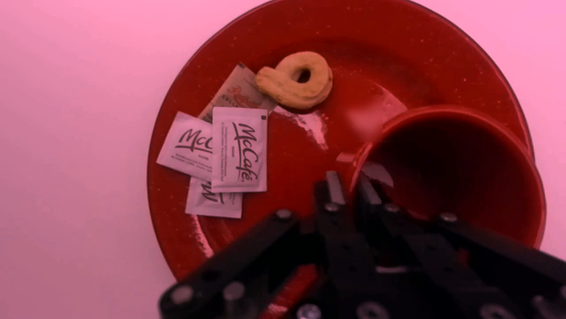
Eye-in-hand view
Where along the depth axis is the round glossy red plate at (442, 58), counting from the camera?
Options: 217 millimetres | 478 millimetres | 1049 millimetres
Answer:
217 millimetres
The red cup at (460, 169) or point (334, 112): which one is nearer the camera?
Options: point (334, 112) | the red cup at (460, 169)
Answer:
the red cup at (460, 169)
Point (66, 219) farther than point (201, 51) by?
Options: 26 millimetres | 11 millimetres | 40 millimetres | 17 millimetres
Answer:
40 millimetres
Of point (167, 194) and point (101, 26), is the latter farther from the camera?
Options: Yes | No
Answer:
Yes
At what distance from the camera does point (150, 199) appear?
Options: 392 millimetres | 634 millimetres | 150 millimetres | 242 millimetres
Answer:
242 millimetres
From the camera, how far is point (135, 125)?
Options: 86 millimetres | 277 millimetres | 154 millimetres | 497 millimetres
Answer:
277 millimetres
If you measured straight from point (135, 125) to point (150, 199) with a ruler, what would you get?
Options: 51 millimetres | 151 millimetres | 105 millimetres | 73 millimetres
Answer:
73 millimetres
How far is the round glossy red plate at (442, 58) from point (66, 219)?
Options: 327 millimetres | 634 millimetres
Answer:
327 millimetres
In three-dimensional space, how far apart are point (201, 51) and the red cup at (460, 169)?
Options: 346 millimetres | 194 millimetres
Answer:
194 millimetres
